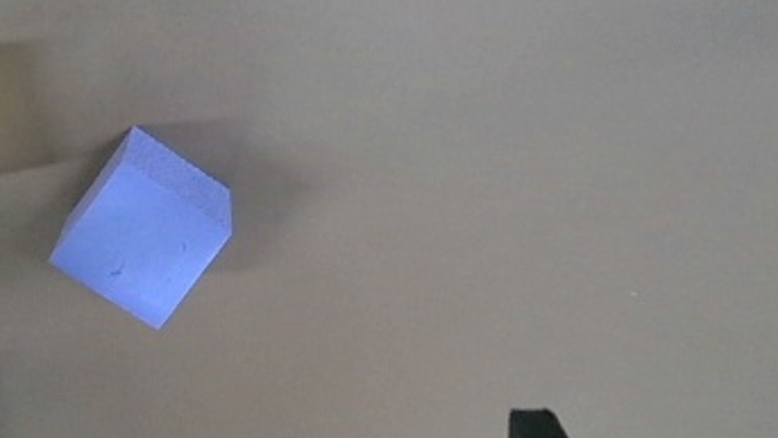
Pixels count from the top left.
<question>Tool tip moves 30cm along its heading. Still short of the purple foam cube located at (150, 223) afterwards? Return a boolean.</question>
<answer>False</answer>
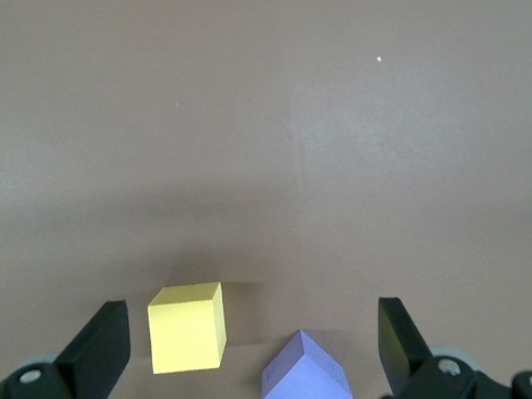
<question>Tool tip moves 12cm along its heading. Still short of the purple block located at (304, 380) afterwards? Return a boolean.</question>
<answer>True</answer>
